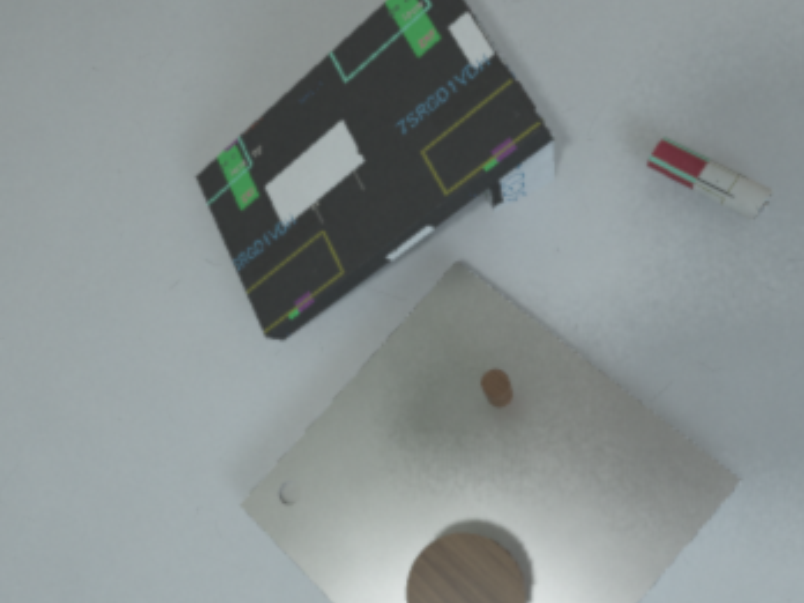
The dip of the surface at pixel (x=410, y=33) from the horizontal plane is 20°.
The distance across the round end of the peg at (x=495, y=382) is 1 centimetre.
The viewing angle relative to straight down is 21°.
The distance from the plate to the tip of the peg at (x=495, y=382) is 2 centimetres.
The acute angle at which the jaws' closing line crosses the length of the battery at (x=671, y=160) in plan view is 38°.
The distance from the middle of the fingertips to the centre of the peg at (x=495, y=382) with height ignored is 8 centimetres.
